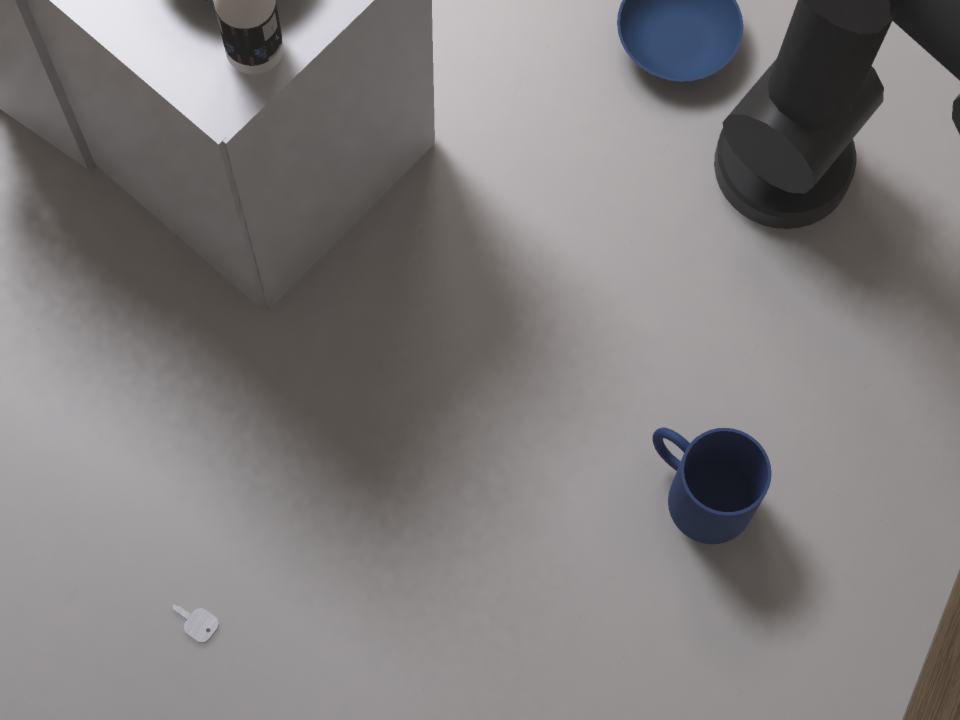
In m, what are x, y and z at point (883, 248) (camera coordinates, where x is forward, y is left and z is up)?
(1.940, -0.401, 0.111)

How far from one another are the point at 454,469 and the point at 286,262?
254 millimetres

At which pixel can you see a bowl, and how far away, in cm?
(680,36), 200.9 cm

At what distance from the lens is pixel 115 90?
1660 mm

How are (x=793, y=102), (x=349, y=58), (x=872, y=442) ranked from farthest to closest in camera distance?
(x=872, y=442) → (x=793, y=102) → (x=349, y=58)

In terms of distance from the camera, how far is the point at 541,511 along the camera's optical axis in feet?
6.068

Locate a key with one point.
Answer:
(198, 623)

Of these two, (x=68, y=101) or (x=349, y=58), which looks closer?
(x=349, y=58)

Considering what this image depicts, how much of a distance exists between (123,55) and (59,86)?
0.792ft

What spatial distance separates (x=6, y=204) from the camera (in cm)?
194.4

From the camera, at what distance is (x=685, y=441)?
69.82 inches

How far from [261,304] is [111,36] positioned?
388mm

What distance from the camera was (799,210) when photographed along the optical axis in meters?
1.914

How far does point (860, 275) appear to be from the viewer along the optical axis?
1.931 metres

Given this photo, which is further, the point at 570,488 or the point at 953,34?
the point at 570,488

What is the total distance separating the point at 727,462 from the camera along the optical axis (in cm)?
184.9

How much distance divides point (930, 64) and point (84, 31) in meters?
0.892

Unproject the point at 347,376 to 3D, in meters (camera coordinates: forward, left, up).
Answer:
(1.890, 0.128, -0.016)

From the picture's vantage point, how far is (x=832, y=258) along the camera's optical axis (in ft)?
6.352
